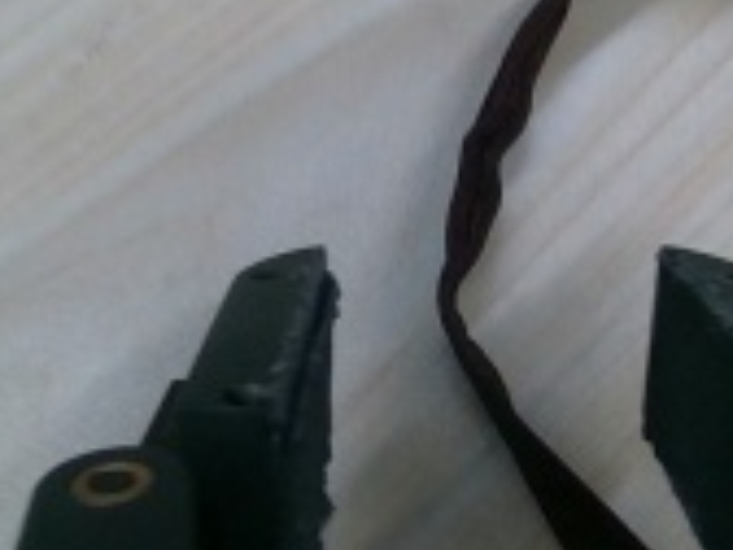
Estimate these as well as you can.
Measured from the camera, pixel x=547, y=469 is 11.8cm away.
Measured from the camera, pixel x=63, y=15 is 14.5cm away.
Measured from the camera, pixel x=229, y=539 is 7.5cm away.
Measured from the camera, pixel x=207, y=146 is 13.7cm away.
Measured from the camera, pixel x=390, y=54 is 13.7cm away.
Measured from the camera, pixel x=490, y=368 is 12.1cm away.
